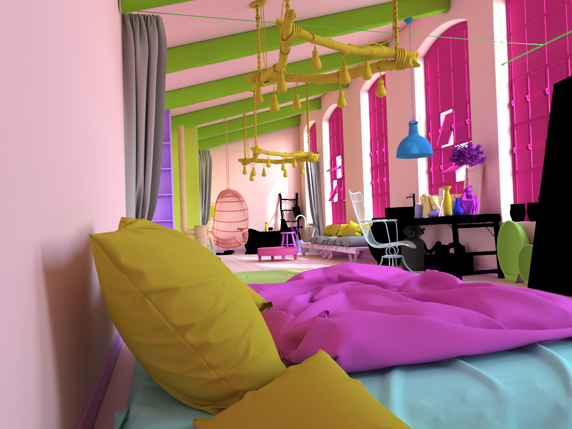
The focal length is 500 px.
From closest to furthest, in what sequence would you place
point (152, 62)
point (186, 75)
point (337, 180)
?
point (152, 62) < point (186, 75) < point (337, 180)

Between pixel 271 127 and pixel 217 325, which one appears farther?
pixel 271 127

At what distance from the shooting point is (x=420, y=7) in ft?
23.4

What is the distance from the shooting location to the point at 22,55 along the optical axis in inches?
44.9

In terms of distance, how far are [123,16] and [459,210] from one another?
4.39 meters

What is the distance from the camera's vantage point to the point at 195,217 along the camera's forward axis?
443 inches

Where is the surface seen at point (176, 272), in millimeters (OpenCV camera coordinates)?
(-310, 149, 1406)

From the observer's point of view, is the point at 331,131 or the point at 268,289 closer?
the point at 268,289

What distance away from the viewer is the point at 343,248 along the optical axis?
9.52 meters

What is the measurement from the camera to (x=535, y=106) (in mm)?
5965

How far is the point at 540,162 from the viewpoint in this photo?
590 centimetres

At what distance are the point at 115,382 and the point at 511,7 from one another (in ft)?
21.0

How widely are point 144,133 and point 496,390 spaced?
12.2 feet

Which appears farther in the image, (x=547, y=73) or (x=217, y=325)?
(x=547, y=73)

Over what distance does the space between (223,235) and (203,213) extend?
7.04 ft

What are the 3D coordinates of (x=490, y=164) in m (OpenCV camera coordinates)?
(2.67, -0.73, 6.48)

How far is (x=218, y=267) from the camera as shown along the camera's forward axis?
1.63m

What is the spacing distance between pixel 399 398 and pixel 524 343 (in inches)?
26.8

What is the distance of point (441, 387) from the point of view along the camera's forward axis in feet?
5.29

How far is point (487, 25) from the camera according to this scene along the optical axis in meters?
6.43

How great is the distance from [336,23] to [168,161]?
13.4 feet

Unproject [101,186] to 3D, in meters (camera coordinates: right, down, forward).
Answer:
(-0.96, -0.17, 2.58)

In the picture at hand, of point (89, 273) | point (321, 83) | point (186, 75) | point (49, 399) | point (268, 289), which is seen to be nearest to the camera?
point (49, 399)
